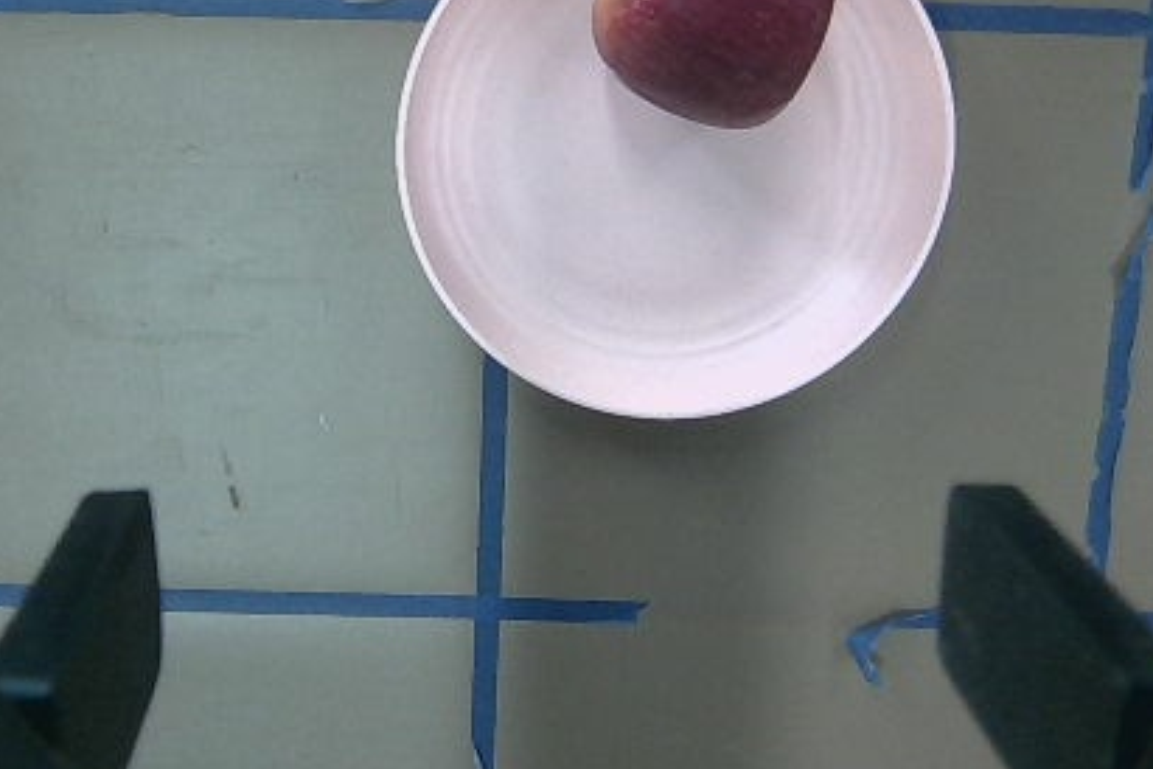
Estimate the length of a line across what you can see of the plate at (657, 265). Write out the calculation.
True size ≈ 19.8 cm
Opposite edges: (396, 141), (955, 141)
Size in the image = 955 - 396 = 559 px
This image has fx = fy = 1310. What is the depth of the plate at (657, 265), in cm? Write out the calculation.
Depth = focal length · true size / size in the image = 1310 · 19.8 / 559 = 46.4 cm
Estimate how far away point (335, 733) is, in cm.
53.8
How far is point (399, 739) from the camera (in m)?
0.54
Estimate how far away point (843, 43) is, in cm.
47.1
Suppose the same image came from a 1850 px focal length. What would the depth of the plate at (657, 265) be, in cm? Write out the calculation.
Depth = focal length · true size / size in the image = 1850 · 19.8 / 559 = 65.5 cm
